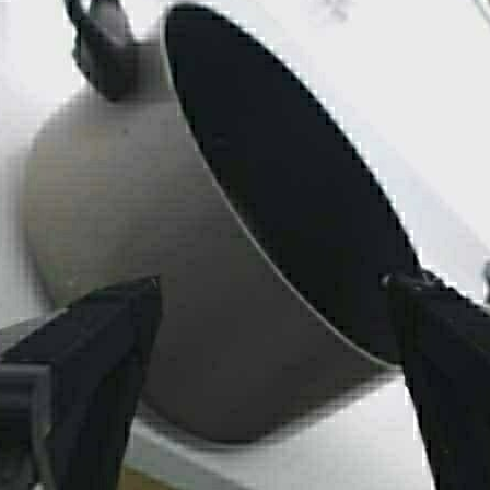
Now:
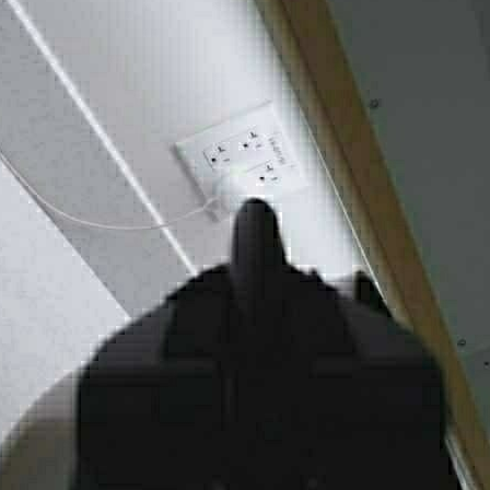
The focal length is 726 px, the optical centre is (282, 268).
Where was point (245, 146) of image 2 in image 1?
out of view
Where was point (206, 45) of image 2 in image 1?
out of view
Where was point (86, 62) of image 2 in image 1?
out of view
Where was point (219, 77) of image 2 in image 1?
out of view
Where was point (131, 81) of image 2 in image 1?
out of view
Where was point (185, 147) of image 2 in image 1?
out of view
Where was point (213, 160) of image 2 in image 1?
out of view
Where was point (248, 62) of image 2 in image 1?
out of view
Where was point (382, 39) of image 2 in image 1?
out of view
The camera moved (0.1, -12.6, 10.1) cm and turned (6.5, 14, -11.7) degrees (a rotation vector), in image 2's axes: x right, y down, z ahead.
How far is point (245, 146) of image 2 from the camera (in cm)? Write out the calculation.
Same point in image 1: out of view, so can't triangulate
Depth by eye ≈ 75.1 cm
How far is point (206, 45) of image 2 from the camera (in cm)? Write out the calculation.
Same point in image 1: out of view, so can't triangulate
Depth by eye ≈ 68.1 cm
